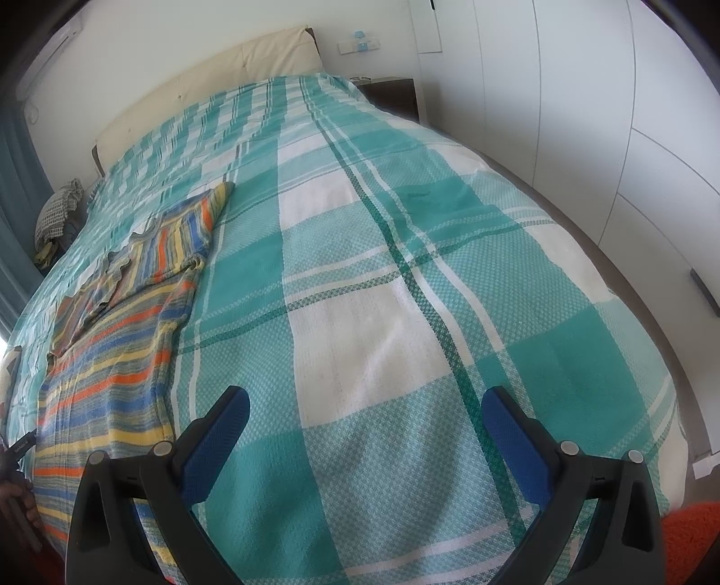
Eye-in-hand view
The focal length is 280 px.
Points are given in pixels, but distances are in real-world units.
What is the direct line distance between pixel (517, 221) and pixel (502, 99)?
112.8 centimetres
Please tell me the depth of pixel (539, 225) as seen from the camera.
17.5 centimetres
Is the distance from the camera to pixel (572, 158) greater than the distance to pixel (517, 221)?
yes
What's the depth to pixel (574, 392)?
10.1 centimetres
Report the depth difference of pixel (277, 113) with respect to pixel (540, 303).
72.1 centimetres
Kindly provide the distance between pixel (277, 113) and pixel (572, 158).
108.1 centimetres
